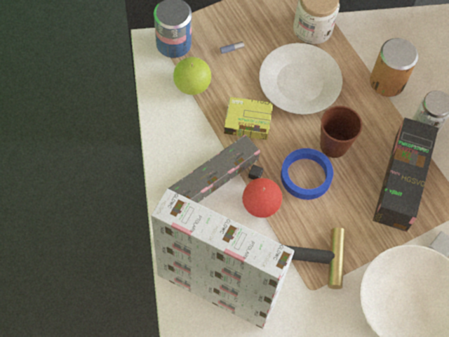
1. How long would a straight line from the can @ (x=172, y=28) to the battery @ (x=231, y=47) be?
0.15 metres
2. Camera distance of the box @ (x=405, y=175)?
1.46 metres
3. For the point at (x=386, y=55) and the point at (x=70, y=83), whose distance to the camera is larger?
the point at (x=70, y=83)
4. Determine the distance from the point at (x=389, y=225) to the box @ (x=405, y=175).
0.10 metres
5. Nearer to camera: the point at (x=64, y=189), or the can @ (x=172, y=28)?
the can @ (x=172, y=28)
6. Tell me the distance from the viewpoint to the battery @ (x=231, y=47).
1.63 metres
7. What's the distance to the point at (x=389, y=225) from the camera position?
1.48 metres
